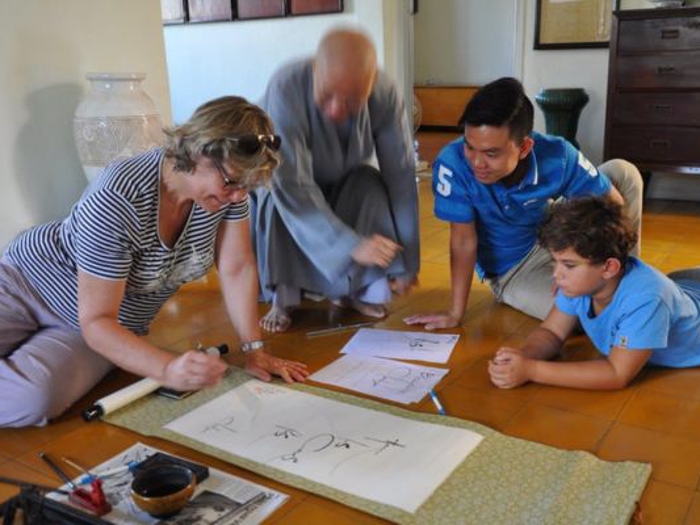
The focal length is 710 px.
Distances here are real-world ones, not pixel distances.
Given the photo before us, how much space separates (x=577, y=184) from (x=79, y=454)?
1.50m

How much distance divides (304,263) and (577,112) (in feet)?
8.01

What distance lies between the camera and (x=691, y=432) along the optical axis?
4.95ft

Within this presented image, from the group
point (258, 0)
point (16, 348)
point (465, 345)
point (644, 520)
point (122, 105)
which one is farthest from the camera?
point (258, 0)

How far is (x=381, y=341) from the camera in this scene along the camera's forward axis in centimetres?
204

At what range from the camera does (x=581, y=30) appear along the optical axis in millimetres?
4081

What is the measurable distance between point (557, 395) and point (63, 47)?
6.60ft

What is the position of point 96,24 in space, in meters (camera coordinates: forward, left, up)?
(2.60, 0.93, 0.87)

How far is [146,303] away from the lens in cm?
175

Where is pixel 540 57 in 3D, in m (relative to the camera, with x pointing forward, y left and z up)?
(4.28, -1.15, 1.25)

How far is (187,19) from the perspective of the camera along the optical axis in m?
5.66

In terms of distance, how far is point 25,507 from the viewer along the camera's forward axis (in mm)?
958

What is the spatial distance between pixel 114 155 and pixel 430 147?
427cm

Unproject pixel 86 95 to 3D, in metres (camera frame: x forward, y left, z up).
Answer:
(2.54, 0.94, 0.60)

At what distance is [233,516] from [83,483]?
31 cm

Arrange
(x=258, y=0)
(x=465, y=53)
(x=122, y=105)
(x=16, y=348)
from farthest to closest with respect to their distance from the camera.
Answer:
(x=465, y=53), (x=258, y=0), (x=122, y=105), (x=16, y=348)

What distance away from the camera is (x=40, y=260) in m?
1.66

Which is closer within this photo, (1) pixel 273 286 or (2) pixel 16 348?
(2) pixel 16 348

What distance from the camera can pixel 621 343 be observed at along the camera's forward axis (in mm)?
1636

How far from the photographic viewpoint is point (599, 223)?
160 cm

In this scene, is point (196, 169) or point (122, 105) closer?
point (196, 169)

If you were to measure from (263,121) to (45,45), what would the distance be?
1.42 m

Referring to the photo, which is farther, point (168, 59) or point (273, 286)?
point (168, 59)
